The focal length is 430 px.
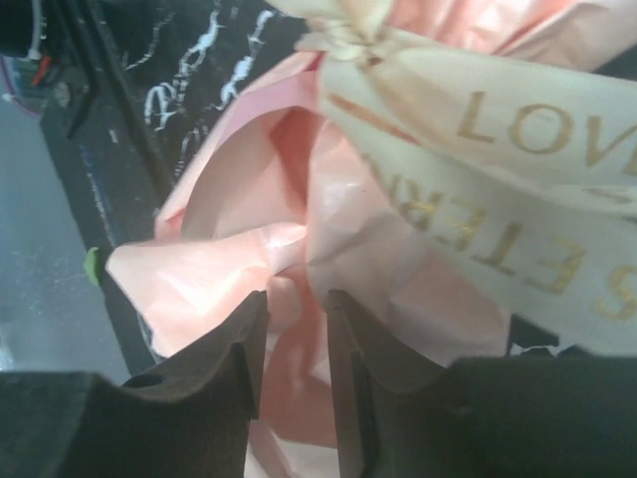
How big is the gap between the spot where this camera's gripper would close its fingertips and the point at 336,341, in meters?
0.04

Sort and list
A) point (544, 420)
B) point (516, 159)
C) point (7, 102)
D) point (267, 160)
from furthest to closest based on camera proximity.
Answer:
point (7, 102)
point (267, 160)
point (516, 159)
point (544, 420)

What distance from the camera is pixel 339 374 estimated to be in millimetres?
103

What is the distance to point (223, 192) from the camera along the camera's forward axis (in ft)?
0.44

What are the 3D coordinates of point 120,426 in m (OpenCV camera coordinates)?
(-0.018, 0.017, 0.038)

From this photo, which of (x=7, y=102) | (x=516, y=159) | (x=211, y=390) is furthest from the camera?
(x=7, y=102)

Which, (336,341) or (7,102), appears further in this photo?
(7,102)

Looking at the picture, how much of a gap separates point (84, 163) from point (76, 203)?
0.04 metres

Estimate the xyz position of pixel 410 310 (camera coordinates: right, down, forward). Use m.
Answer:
(0.025, 0.020, 0.120)

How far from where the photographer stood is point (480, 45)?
0.10 meters

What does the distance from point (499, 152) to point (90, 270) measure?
1.160 ft

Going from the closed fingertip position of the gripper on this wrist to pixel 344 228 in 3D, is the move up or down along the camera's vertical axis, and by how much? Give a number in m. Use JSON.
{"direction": "up", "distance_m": 0.023}

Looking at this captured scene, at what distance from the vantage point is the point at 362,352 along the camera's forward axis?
88 mm

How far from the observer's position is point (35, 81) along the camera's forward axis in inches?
14.71

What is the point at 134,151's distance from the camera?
11.68 inches

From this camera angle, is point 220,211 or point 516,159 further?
point 220,211

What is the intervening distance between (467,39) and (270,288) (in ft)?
0.30

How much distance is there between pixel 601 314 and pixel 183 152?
23.0 centimetres

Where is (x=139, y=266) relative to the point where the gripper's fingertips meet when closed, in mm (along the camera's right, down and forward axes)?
(-65, -10, 23)

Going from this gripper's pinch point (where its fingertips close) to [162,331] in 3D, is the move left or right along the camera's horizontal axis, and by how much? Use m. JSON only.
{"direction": "left", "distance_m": 0.057}

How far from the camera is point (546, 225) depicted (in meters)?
0.09

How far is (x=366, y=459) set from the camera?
63 mm

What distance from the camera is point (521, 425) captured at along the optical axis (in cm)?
3.1

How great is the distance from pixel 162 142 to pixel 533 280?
0.791 feet

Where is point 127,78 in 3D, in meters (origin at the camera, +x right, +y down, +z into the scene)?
(-0.130, -0.110, 0.289)

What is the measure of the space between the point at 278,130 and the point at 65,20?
314 millimetres

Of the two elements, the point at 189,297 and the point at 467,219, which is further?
the point at 189,297
